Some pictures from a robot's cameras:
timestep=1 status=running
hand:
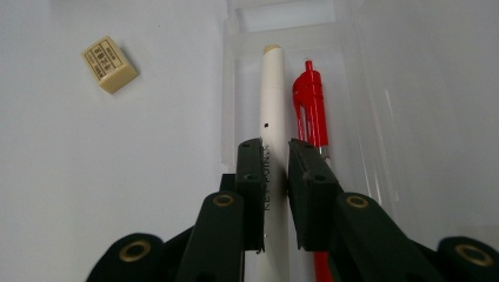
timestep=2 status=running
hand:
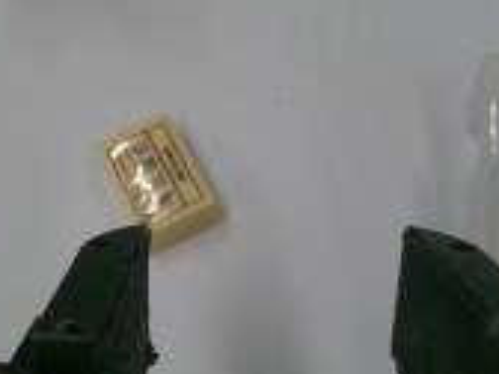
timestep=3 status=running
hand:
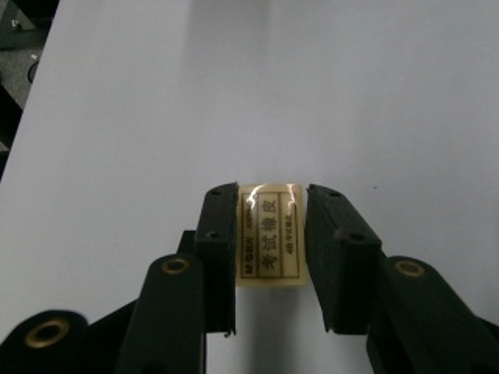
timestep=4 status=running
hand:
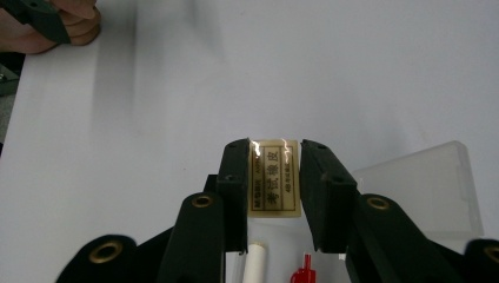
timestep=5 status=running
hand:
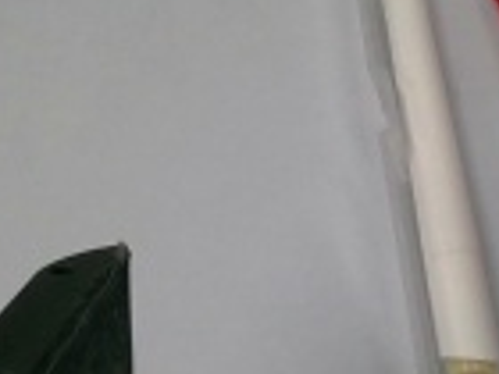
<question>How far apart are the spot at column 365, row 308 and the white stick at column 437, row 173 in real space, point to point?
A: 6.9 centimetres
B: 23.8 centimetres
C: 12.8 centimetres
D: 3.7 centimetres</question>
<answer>D</answer>
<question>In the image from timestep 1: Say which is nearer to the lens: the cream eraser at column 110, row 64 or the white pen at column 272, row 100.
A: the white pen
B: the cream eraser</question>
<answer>A</answer>
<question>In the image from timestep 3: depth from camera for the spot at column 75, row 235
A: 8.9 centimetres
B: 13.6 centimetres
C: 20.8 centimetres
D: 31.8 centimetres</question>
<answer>B</answer>
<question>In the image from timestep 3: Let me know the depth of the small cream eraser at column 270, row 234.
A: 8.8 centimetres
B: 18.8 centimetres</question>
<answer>A</answer>
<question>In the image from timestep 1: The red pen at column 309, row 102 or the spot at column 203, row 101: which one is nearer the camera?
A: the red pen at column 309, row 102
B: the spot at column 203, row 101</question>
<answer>A</answer>
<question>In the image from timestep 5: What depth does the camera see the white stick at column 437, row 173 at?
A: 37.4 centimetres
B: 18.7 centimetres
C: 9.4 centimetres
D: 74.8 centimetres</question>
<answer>B</answer>
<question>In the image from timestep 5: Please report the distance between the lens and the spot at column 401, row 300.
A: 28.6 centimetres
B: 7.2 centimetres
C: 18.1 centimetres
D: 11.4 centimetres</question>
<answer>C</answer>
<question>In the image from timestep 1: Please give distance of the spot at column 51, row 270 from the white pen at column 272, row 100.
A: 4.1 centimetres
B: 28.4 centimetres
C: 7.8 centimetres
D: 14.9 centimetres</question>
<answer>D</answer>
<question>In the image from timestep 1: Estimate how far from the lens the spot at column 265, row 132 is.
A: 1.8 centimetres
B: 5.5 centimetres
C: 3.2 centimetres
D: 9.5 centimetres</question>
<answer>D</answer>
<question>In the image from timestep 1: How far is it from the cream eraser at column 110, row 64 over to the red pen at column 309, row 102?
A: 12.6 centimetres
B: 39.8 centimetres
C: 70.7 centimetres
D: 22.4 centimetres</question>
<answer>A</answer>
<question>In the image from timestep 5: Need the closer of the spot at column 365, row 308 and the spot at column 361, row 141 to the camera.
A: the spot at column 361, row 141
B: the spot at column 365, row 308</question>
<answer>B</answer>
